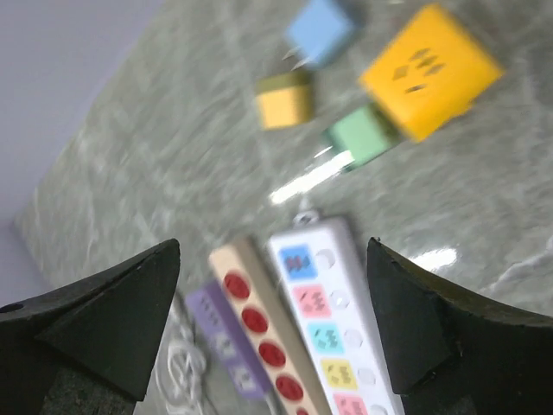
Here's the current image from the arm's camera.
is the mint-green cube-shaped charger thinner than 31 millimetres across No
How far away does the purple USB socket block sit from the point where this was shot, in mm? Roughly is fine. About 428 millimetres
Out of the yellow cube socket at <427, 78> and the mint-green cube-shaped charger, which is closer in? The yellow cube socket
